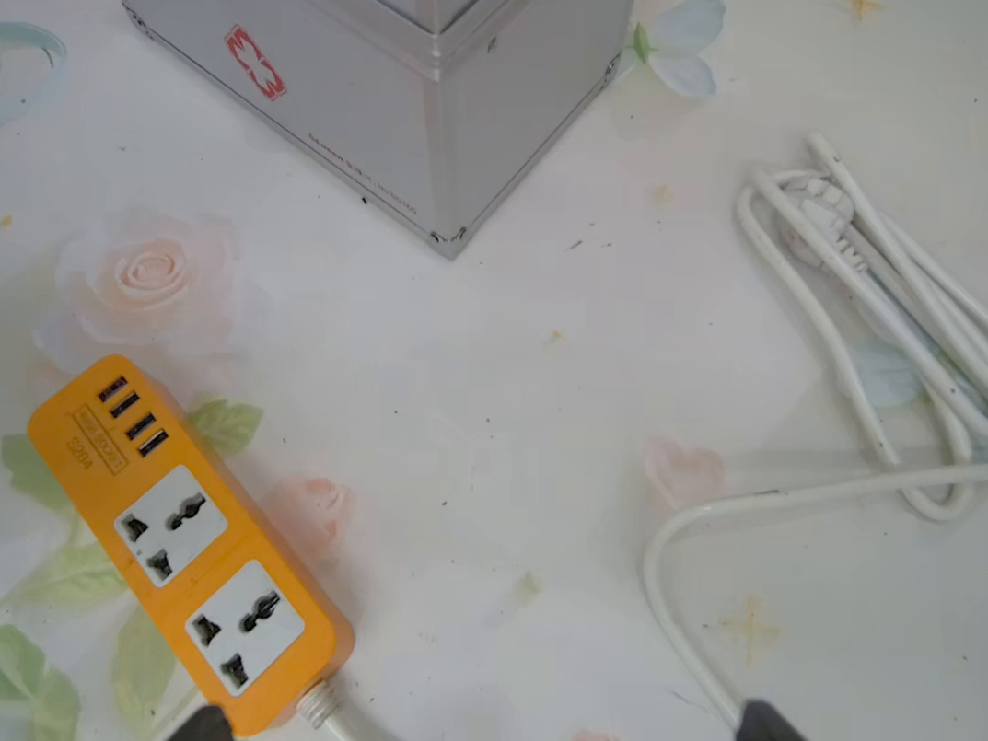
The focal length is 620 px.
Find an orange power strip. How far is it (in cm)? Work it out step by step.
Location: (254, 630)
Edges: (64, 388), (302, 693)
Size in pixels = sqrt((302 - 64)**2 + (693 - 388)**2) = 387 px
Physical size ~ 15.4 cm
Depth = focal length * physical size / size in pixels = 620 * 15.4 / 387 = 24.7 cm
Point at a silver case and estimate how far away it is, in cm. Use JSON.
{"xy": [433, 115], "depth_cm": 24.4}
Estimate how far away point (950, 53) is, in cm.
37.7
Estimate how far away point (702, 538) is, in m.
0.275
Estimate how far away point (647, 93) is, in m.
0.364
